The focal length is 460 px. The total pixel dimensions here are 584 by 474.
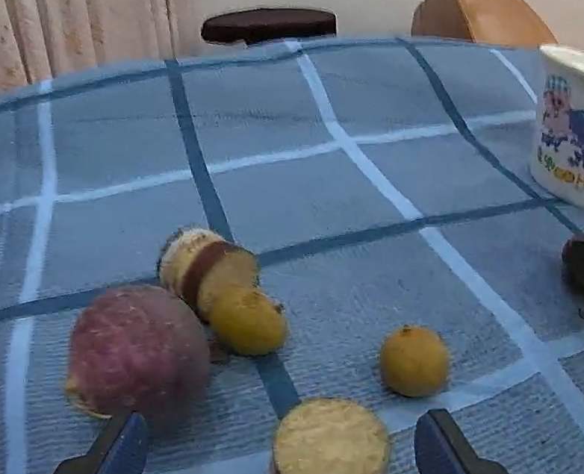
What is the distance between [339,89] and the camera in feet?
1.16

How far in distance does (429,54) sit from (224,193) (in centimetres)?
24.2

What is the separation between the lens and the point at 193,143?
12.62 inches

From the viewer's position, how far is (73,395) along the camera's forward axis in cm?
12.6

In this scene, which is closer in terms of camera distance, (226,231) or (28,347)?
(28,347)

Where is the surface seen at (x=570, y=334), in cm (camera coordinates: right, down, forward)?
(12.8, 4.1, 18.0)

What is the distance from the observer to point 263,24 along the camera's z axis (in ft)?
6.04

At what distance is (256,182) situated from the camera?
288 millimetres

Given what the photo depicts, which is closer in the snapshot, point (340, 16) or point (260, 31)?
point (260, 31)

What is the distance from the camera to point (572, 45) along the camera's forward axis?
2.10m

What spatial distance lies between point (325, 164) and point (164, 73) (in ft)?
0.49

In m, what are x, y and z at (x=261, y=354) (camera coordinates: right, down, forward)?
(-0.012, 0.045, 0.172)

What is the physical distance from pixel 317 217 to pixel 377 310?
7.5cm

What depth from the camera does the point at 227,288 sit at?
0.18m

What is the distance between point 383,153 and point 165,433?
239mm

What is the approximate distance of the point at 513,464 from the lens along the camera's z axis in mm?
132

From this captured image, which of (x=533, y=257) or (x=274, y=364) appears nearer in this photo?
(x=274, y=364)

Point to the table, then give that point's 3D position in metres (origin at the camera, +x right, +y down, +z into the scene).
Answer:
(140, 169), at (-0.102, -0.047, 0.300)
